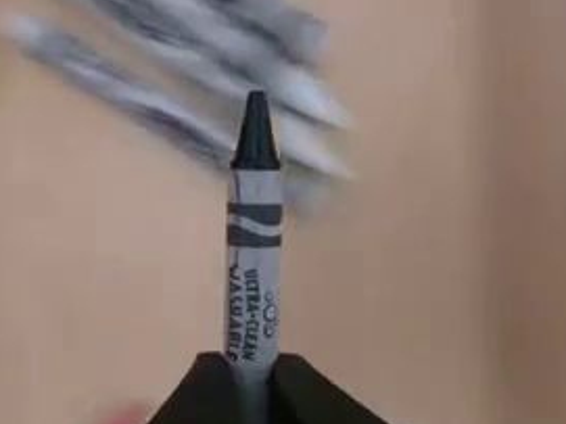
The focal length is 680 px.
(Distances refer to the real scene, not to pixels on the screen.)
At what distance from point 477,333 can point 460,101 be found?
5.1 centimetres

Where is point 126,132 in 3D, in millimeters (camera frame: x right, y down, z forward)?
(-38, -19, 159)

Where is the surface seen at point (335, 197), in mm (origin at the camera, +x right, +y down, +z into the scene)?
(11, -3, 157)

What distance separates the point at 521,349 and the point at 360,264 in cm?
4.0

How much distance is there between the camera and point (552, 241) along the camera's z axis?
0.511 ft

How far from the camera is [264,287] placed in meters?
0.098

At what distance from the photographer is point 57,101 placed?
160mm

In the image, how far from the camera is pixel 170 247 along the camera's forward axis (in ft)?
0.520

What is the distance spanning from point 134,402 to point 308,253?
55mm

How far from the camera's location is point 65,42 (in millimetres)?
154

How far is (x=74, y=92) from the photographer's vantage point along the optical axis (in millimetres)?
160

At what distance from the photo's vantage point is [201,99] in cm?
15.4

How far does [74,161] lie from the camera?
0.160m

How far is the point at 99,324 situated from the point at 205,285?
0.028 meters

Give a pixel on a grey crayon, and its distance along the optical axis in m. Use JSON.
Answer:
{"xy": [249, 280], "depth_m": 0.098}
